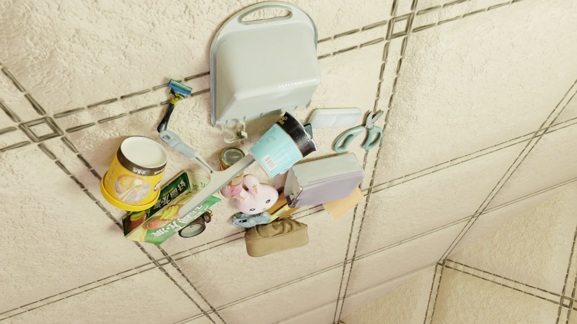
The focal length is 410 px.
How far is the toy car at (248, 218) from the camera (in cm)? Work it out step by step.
Edges: (231, 219), (270, 218)
Physical span ≈ 11.6 cm
Span in pixels = √((270 − 231)² + (219 − 218)²) = 39 px
Depth = focal length × physical span ÷ span in pixels = 410 × 11.6 ÷ 39 = 121.9 cm
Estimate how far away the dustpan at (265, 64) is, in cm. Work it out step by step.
Edges: (265, 1), (265, 116)
Physical span ≈ 22.0 cm
Span in pixels = 116 − 1 = 115 px
Depth = focal length × physical span ÷ span in pixels = 410 × 22.0 ÷ 115 = 78.4 cm
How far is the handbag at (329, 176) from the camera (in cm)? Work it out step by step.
Edges: (283, 190), (364, 171)
Physical span ≈ 22.9 cm
Span in pixels = √((364 − 283)² + (190 − 171)²) = 83 px
Depth = focal length × physical span ÷ span in pixels = 410 × 22.9 ÷ 83 = 113.1 cm
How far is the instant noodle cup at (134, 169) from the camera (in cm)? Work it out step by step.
Edges: (153, 140), (119, 208)
Physical span ≈ 15.6 cm
Span in pixels = √((153 − 119)² + (208 − 140)²) = 76 px
Depth = focal length × physical span ÷ span in pixels = 410 × 15.6 ÷ 76 = 84.2 cm
